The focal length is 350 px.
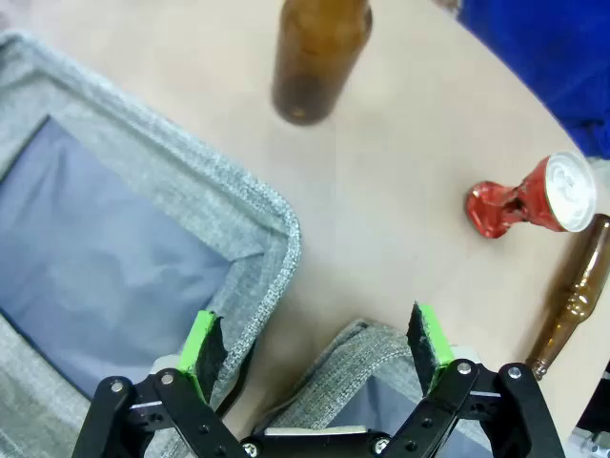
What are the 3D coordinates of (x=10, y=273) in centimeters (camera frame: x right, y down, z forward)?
(-25.1, 3.1, 21.8)

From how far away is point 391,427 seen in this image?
0.256m

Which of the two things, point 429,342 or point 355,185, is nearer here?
point 429,342

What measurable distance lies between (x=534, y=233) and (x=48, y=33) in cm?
54.6

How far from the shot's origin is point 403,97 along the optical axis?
28.8cm

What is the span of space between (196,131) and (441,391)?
250 millimetres

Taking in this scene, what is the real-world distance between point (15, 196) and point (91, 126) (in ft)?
0.323

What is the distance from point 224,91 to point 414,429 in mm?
273

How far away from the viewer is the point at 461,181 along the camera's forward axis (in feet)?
0.948

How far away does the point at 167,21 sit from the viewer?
0.264m

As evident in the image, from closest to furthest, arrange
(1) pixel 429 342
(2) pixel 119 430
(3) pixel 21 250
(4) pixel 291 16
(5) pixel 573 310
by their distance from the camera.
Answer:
(2) pixel 119 430
(1) pixel 429 342
(4) pixel 291 16
(3) pixel 21 250
(5) pixel 573 310

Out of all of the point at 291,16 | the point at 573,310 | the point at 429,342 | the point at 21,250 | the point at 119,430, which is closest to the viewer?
the point at 119,430

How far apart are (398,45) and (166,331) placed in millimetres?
326

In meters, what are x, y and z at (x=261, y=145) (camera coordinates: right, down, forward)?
(-0.035, -0.072, 0.266)

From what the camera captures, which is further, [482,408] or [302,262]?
[302,262]

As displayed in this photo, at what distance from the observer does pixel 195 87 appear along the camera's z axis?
0.263 metres

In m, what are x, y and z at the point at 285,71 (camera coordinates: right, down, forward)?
(-0.013, -0.106, 0.206)

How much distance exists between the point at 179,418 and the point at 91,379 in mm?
207

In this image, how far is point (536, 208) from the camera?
19.6cm

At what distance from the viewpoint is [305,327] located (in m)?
0.259

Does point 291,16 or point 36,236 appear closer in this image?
point 291,16

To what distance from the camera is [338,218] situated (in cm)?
27.0

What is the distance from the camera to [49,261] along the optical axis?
0.226 m
